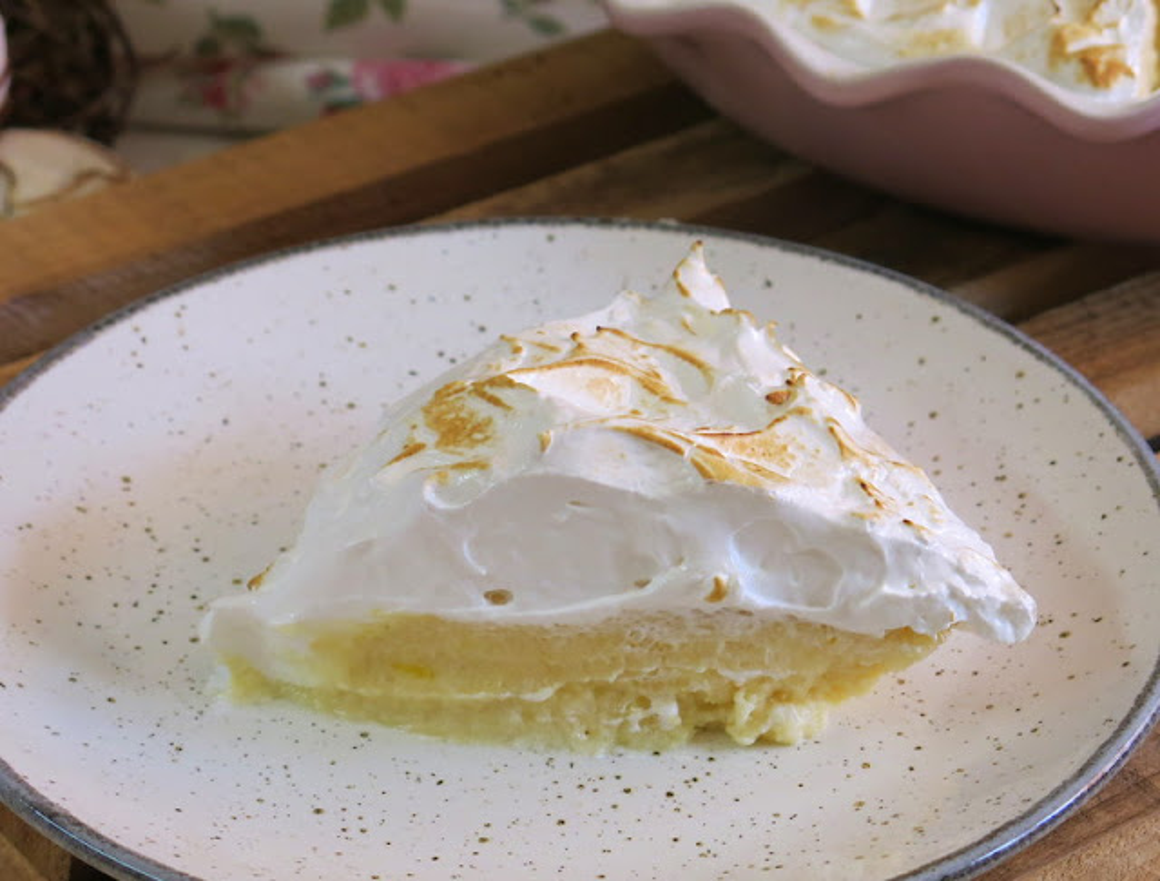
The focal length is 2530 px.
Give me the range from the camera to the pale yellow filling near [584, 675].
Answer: The camera is 39.3 centimetres from the pale yellow filling near [584, 675].
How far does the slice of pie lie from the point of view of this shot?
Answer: It's 38.1 centimetres away.
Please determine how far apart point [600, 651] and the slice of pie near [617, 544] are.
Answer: The distance is about 2.0 centimetres.
